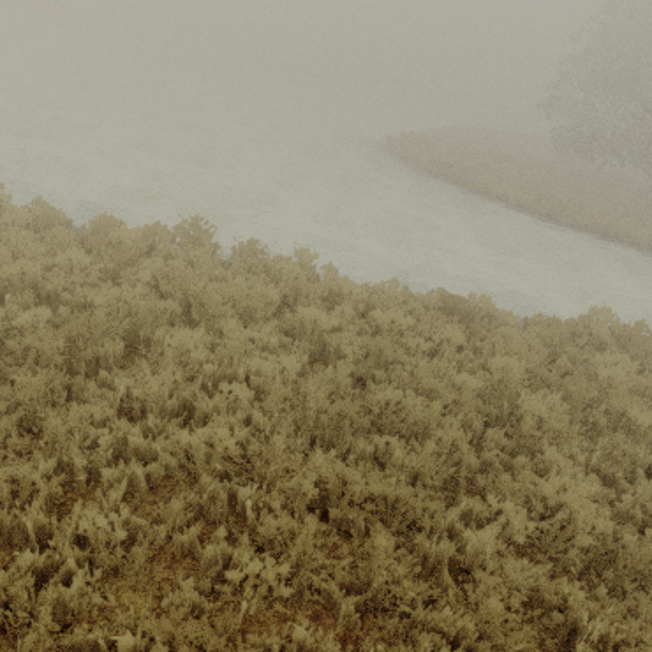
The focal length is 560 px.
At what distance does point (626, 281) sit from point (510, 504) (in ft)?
46.3

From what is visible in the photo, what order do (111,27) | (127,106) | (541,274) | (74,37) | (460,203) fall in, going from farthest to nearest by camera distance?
(111,27) > (74,37) > (127,106) > (460,203) > (541,274)

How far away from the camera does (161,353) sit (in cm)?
696

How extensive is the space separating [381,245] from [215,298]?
8.09 m

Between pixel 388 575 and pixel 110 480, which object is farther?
pixel 110 480

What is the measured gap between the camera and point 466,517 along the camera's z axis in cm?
592

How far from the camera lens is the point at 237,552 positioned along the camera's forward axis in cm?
456

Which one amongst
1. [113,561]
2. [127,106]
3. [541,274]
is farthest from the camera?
[127,106]

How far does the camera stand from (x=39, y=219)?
31.3 feet

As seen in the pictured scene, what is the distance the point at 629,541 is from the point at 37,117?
20.5 metres

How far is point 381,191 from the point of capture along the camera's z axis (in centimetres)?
2046

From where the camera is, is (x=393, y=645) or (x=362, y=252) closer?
(x=393, y=645)

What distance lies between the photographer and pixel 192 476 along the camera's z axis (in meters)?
5.52

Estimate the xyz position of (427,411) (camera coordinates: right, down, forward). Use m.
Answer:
(1.20, 1.01, 6.75)

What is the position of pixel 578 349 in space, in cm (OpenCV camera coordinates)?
(466, 43, 1058)

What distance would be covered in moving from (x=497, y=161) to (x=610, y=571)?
28001mm

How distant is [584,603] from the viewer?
16.1 feet

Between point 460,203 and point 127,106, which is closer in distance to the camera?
point 460,203

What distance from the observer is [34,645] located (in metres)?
3.41

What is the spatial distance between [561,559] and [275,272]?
628 centimetres
